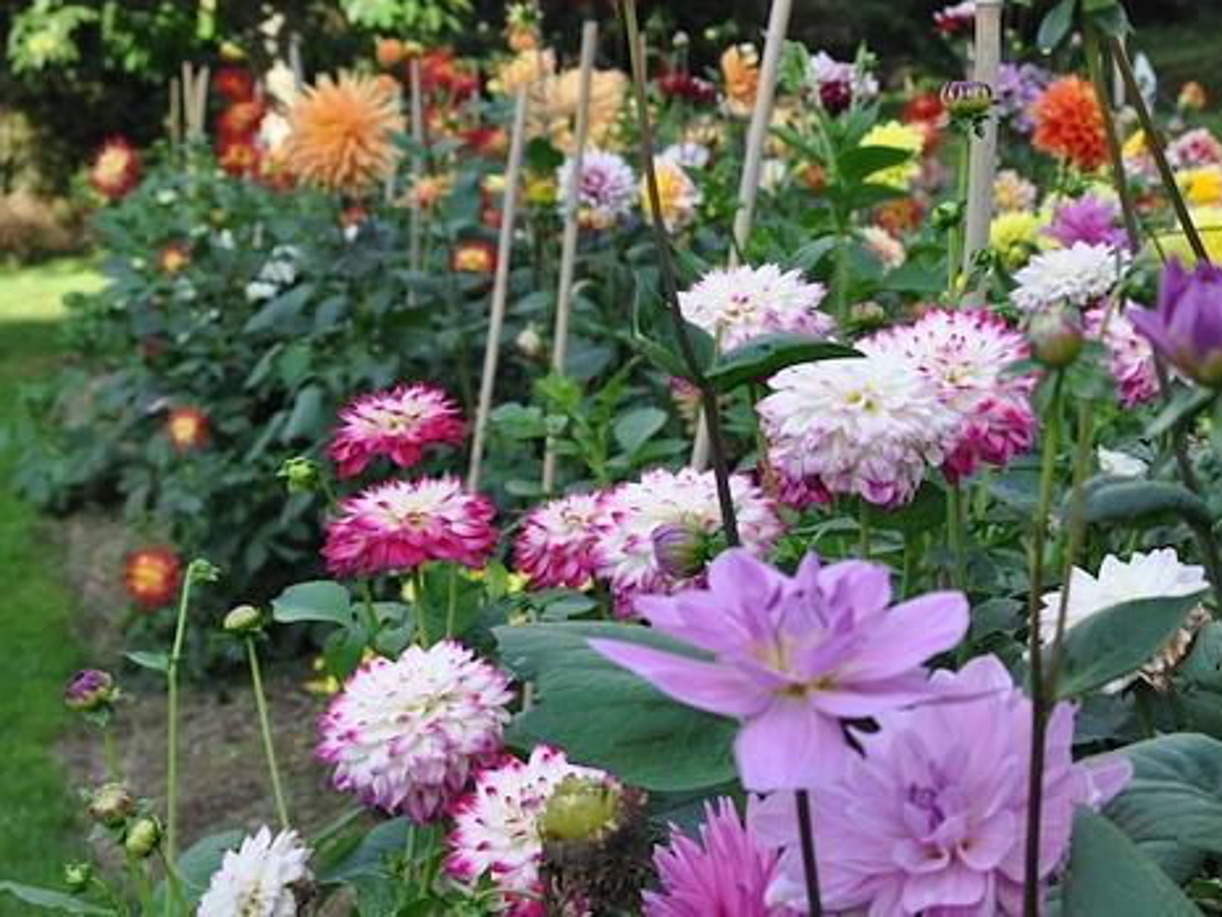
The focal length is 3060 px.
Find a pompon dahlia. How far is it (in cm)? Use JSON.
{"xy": [416, 729], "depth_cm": 159.5}
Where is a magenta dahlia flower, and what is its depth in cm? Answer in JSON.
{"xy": [794, 658], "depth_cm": 108.1}
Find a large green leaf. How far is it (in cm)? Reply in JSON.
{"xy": [613, 708], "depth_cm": 130.1}
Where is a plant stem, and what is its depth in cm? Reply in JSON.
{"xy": [266, 734], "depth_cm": 184.0}
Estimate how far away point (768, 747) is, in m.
1.074
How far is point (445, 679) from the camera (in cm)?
161.3
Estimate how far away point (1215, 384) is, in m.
1.080
